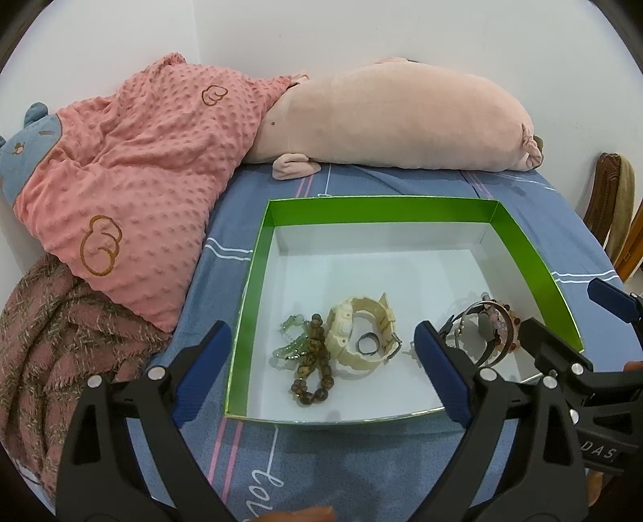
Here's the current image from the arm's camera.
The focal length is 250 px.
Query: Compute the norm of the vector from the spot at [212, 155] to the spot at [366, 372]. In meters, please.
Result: ~0.363m.
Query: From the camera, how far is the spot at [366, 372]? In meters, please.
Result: ~0.193m.
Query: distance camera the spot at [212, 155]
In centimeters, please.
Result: ~33.8cm.
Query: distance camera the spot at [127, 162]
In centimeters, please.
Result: ~23.3cm.
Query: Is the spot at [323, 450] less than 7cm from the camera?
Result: No.
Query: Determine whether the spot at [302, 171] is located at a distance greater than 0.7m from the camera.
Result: No.
